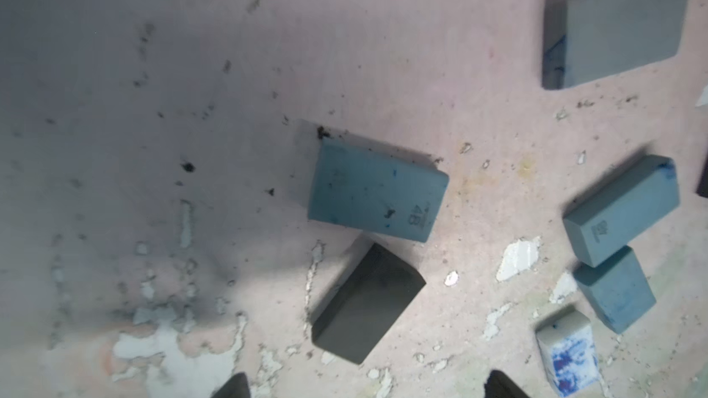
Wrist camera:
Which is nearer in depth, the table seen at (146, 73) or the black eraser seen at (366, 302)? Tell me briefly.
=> The closer one is the table.
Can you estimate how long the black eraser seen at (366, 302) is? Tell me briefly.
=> Somewhere around 0.044 m.
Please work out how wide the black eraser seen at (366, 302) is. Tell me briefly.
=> That'd be about 0.027 m.
